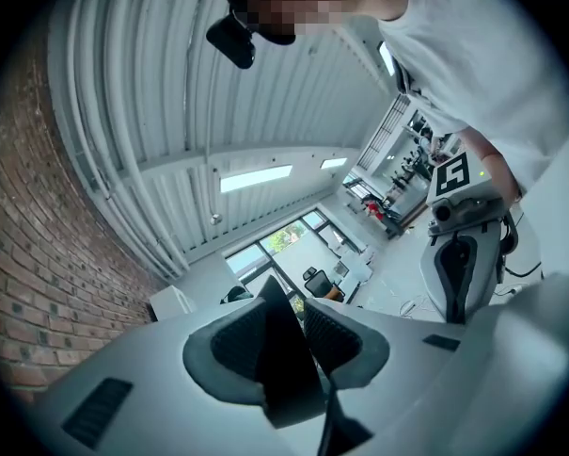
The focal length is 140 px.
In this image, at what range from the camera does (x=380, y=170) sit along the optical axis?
5058 millimetres

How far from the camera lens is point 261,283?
2.946 m

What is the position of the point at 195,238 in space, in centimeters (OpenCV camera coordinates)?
(-164.8, 20.0, 235.5)

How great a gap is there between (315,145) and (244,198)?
1693 millimetres

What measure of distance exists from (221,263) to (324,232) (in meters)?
3.231

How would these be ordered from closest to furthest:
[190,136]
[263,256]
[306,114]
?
[190,136], [306,114], [263,256]

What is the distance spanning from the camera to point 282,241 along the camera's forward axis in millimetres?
3767

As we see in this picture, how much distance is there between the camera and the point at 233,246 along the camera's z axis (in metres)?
2.974

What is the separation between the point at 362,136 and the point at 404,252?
367.7 cm

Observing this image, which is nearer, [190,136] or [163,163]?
[163,163]

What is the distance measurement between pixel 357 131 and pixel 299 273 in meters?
4.270

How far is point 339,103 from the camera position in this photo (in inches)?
83.14

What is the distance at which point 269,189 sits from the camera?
114.48 inches

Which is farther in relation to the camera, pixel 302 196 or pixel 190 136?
pixel 302 196

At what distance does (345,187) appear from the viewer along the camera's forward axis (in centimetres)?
526.6

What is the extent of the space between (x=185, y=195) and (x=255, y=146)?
1.122m

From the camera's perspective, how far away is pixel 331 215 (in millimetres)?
4684

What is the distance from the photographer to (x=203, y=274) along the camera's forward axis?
7.759 feet

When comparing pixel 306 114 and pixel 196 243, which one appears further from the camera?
pixel 196 243

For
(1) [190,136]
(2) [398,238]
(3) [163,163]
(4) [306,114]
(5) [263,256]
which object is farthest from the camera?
(2) [398,238]

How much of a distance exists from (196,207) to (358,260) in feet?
12.109

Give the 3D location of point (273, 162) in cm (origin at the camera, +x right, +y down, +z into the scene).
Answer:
(-19.6, -114.8, 234.8)

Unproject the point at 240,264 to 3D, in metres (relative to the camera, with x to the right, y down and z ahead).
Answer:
(-0.990, 0.814, 3.043)
